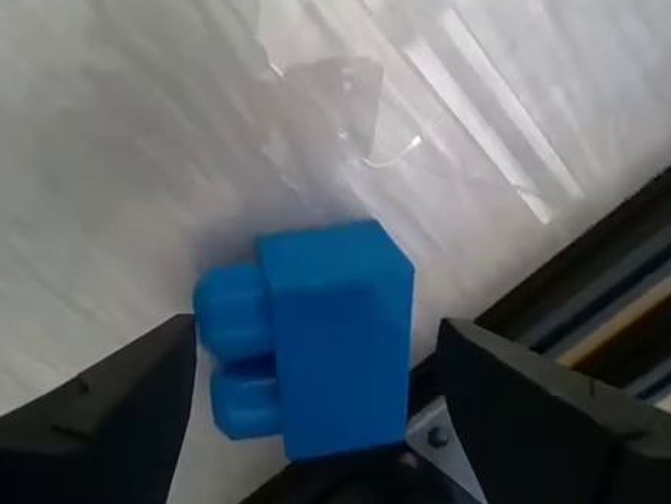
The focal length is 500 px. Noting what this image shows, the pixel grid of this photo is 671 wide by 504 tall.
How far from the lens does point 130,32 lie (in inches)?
4.64

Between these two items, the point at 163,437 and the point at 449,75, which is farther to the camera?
the point at 449,75

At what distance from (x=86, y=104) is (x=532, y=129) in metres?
0.131

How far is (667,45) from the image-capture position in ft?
0.522

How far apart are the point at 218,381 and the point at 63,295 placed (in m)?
0.056

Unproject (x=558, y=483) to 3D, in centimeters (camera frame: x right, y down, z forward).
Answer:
(3.2, 3.3, 7.5)

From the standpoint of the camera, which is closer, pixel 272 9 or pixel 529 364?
pixel 529 364

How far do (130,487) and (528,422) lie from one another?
6.1cm

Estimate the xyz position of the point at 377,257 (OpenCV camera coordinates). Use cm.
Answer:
(1.1, 0.1, 13.6)

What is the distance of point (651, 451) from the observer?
0.060 meters

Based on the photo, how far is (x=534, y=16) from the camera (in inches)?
5.68

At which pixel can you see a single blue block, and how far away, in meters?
[314, 335], 0.132 meters

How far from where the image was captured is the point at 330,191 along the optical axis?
0.152 metres

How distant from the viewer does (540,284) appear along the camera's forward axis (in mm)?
185

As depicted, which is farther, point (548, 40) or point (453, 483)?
point (453, 483)

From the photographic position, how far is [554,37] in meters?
0.149

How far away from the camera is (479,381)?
9.5 centimetres

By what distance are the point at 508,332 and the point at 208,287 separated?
0.109 m
